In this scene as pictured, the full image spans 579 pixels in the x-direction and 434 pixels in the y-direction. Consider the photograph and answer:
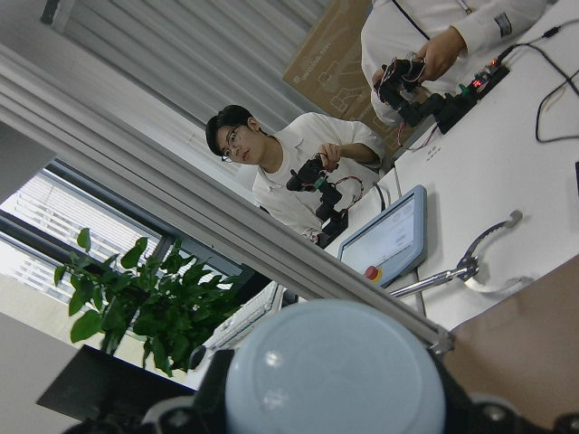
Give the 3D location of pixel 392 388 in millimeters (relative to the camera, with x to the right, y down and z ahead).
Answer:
(28, 47, 116)

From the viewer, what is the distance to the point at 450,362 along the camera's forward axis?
1.795 feet

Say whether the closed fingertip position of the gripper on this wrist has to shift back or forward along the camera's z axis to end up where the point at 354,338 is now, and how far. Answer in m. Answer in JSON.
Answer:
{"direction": "back", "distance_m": 0.032}

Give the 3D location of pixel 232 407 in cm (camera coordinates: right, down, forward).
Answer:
(-1.6, 5.2, 11.4)

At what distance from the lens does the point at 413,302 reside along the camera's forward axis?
80.1 cm

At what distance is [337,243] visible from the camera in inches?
47.98

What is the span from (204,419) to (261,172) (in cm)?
147.6

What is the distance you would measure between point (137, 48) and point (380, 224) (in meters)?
2.970

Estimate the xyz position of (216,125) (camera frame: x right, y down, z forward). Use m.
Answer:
(-0.254, -0.313, 1.434)

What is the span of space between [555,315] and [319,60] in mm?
2532

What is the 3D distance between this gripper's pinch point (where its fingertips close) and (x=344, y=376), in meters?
0.044

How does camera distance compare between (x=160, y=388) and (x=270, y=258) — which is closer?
(x=270, y=258)

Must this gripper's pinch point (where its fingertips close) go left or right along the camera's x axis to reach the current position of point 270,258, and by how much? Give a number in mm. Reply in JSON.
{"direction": "left", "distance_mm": 37}

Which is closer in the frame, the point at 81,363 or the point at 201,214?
the point at 201,214

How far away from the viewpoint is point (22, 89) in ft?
1.298

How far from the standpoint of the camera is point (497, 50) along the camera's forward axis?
1.154 metres

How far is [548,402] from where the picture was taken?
422mm

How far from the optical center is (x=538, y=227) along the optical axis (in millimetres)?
649

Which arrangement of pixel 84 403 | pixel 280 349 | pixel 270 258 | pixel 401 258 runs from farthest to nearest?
pixel 84 403, pixel 401 258, pixel 270 258, pixel 280 349

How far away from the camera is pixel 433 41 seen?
3.747 feet

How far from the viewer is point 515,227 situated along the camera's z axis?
0.690 meters

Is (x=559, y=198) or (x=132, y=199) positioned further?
(x=559, y=198)

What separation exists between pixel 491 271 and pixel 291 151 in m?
0.920

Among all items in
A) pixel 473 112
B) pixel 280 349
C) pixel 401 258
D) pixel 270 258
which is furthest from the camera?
pixel 473 112

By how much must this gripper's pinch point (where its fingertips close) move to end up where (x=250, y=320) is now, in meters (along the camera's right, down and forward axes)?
(-0.148, 0.285, 1.232)

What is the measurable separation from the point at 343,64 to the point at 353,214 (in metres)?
1.799

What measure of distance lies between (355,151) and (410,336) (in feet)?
4.434
